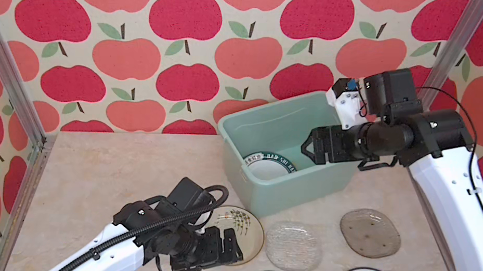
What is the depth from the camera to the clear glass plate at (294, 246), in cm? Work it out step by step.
Edge pixels: (265, 246), (324, 246)
Physical size ≈ 15.1 cm
Size in pixels = 324 − 265 = 59 px
Focal length ≈ 380 px
Distance from the camera = focal length × physical size ÷ size in pixels = 380 × 15.1 ÷ 59 = 97.3 cm
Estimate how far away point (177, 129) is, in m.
1.246
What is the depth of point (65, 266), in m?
0.470
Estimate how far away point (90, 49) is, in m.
1.034
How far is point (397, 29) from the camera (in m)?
0.992
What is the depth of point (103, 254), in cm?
49.6
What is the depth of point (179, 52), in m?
1.050
